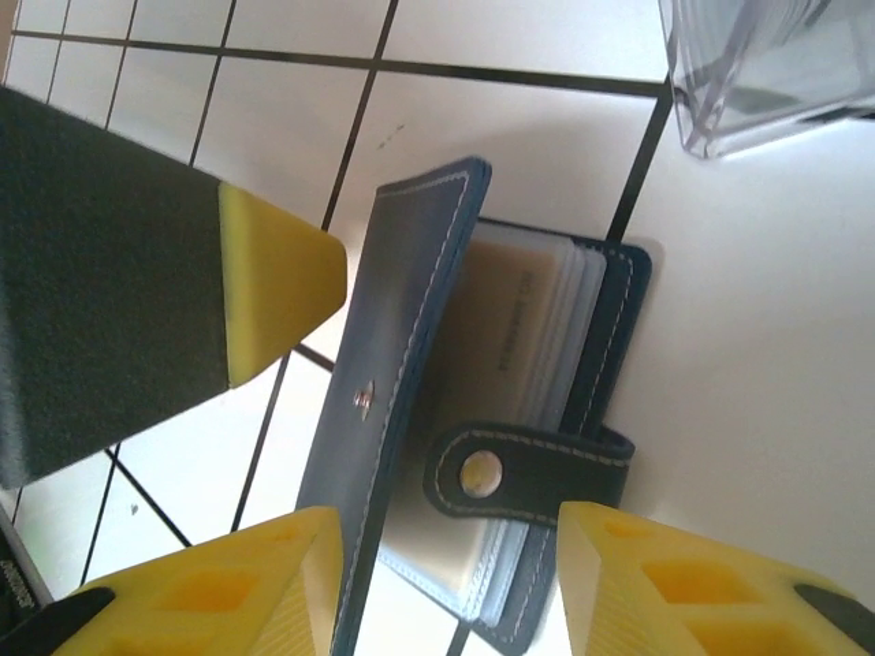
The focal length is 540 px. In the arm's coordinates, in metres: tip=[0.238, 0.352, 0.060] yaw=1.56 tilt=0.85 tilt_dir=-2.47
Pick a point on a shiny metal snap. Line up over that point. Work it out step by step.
Shiny metal snap: pixel (479, 474)
Where the gripper would land: (498, 517)
Offset right in the image ≈ -0.002 m
Offset up in the image ≈ 0.008 m
Image right, in the arm's axes = (cos(yaw), sin(yaw)) = (cos(1.56), sin(1.56)) = (0.011, 1.000)
Image up, in the arm's axes = (-sin(yaw), cos(yaw)) = (-1.000, 0.011)
Move = offset right * image right + offset up * image up = -0.002 * (0.011, 1.000) + 0.008 * (-1.000, 0.011) = (-0.008, -0.002) m
Target = tip + move = (0.238, 0.352) + (-0.008, -0.002) = (0.230, 0.350) m
Length of the move = sqrt((-0.008)^2 + (-0.002)^2) = 0.008 m
Already lined up (within 0.02 m)? 0.008 < 0.02, so yes
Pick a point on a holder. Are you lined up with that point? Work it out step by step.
Holder: pixel (398, 412)
Where the gripper would land: (498, 517)
Offset right in the image ≈ -0.005 m
Offset up in the image ≈ 0.021 m
Image right, in the arm's axes = (cos(yaw), sin(yaw)) = (cos(1.56), sin(1.56)) = (0.011, 1.000)
Image up, in the arm's axes = (-sin(yaw), cos(yaw)) = (-1.000, 0.011)
Move = offset right * image right + offset up * image up = -0.005 * (0.011, 1.000) + 0.021 * (-1.000, 0.011) = (-0.021, -0.005) m
Target = tip + move = (0.238, 0.352) + (-0.021, -0.005) = (0.217, 0.347) m
Length of the move = sqrt((-0.021)^2 + (-0.005)^2) = 0.022 m
Lined up (within 0.02 m)? 0.022 >= 0.02, so no
